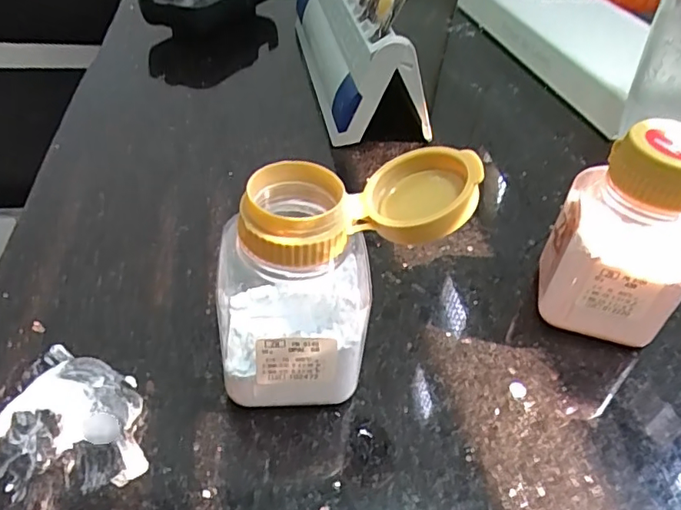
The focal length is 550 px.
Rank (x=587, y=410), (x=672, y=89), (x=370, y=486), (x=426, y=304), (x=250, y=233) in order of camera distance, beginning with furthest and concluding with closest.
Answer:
1. (x=672, y=89)
2. (x=426, y=304)
3. (x=587, y=410)
4. (x=370, y=486)
5. (x=250, y=233)

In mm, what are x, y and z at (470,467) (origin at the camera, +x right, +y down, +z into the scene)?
(38, 62, 161)

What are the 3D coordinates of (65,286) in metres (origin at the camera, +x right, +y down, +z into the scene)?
(-0.101, 0.012, 0.202)

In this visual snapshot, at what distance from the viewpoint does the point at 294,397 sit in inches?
6.49

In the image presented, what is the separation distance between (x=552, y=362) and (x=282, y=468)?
100mm

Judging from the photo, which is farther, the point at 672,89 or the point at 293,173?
the point at 672,89

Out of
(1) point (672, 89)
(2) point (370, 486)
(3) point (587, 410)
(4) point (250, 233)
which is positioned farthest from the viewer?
(1) point (672, 89)

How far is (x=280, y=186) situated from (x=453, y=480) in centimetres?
9.7

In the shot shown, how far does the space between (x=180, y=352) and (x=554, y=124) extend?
0.821ft

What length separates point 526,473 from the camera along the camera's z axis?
16.1 cm

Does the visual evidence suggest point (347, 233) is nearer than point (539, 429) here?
Yes

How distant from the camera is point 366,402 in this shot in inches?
6.87

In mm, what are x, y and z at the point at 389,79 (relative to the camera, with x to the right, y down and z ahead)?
(23, -83, 260)

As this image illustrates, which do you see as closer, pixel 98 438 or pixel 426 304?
pixel 98 438

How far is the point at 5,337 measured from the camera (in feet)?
0.597

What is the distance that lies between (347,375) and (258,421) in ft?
0.104

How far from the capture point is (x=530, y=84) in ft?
1.186

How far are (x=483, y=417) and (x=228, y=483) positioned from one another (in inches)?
3.14

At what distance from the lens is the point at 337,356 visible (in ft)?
0.499

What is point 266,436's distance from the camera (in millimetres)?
163

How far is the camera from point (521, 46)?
1.233ft

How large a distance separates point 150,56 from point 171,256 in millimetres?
213

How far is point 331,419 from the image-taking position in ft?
0.556
